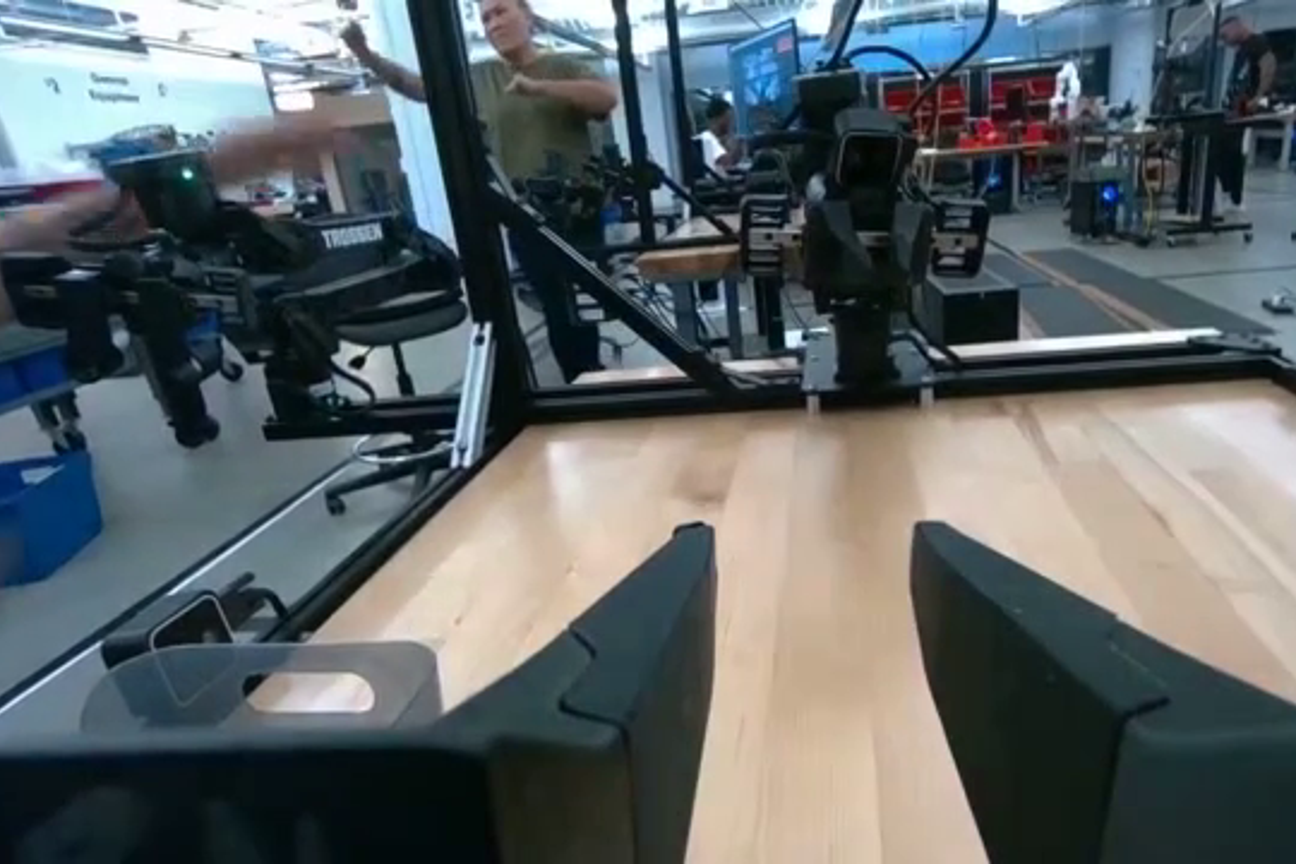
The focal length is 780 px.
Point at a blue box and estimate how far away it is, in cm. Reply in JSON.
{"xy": [42, 493], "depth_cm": 226.4}
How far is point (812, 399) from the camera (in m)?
0.750
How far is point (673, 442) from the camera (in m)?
0.710
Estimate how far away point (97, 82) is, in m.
3.537
